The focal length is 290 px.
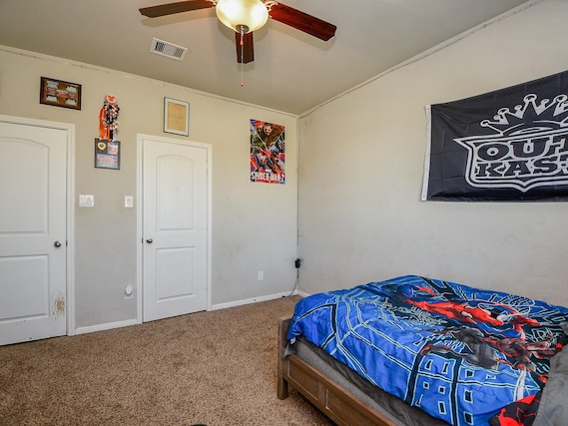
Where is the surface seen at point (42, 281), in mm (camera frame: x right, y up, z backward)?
(-2281, -652, -2781)

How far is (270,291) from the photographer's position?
405 cm

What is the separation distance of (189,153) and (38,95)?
1.41m

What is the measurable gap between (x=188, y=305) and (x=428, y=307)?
2698 millimetres

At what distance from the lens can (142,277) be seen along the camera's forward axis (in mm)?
3196

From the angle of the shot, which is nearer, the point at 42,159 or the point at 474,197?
the point at 474,197

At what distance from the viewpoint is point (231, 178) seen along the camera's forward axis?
371cm

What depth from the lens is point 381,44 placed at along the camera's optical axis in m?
2.46

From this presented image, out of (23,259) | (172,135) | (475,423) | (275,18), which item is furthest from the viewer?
(172,135)

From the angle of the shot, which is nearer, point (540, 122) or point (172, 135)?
point (540, 122)

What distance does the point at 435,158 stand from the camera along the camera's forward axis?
245cm

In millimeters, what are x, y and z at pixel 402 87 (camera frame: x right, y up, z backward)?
(1146, 1210, -2761)

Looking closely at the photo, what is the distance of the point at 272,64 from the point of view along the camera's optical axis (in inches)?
111

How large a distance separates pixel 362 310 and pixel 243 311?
2259 millimetres

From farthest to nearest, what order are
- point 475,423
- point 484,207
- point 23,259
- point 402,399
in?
point 23,259 → point 484,207 → point 402,399 → point 475,423

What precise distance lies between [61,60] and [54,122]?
0.59m

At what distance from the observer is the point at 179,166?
11.0ft

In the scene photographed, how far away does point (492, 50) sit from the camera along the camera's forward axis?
2.12 metres

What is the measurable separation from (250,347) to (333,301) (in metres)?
1.27

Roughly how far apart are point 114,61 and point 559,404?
3.77m

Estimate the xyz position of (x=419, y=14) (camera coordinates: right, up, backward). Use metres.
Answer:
(0.99, 1.45, -2.09)

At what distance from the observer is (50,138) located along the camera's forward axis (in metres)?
2.78

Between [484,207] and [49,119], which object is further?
[49,119]
